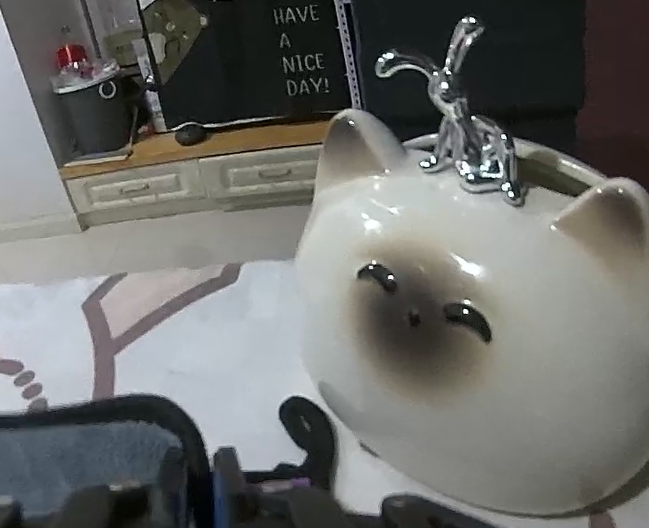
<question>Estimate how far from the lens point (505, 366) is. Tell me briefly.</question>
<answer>Close to 0.171 metres.</answer>
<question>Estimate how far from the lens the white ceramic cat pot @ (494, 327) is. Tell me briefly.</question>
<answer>Depth: 0.172 metres.</answer>
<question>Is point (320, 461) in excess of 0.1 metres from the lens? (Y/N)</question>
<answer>Y</answer>
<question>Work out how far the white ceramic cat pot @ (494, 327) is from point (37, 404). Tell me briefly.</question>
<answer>About 0.231 metres.</answer>
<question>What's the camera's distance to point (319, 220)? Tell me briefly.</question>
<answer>It's 0.233 metres away.</answer>
